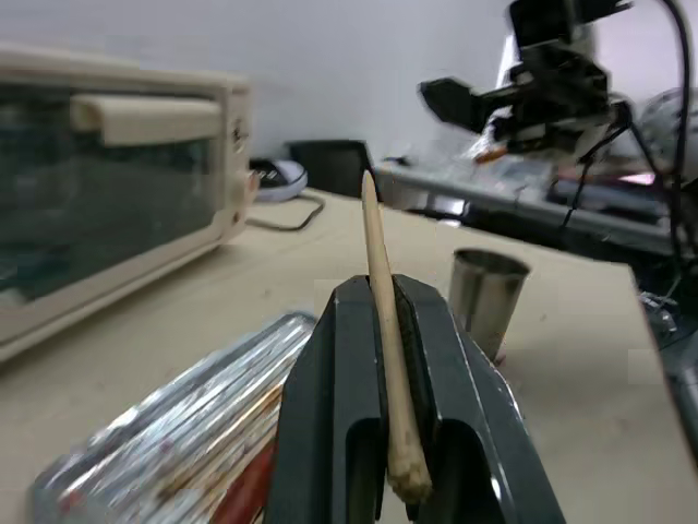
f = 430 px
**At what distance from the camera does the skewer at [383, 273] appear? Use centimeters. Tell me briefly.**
The z-distance from the camera to the skewer at [383, 273] is 9.4 centimeters.

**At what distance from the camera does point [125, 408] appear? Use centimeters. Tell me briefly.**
The z-distance from the camera to point [125, 408] is 25.1 centimeters.

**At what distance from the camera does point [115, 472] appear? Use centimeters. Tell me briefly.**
The z-distance from the camera to point [115, 472] is 21.1 centimeters.

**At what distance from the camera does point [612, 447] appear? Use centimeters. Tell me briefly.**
The z-distance from the camera to point [612, 447] is 27.1 centimeters.

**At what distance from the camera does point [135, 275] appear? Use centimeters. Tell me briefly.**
The z-distance from the camera to point [135, 275] is 36.6 centimeters.

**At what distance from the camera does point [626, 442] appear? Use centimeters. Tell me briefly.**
The z-distance from the camera to point [626, 442] is 27.7 centimeters.

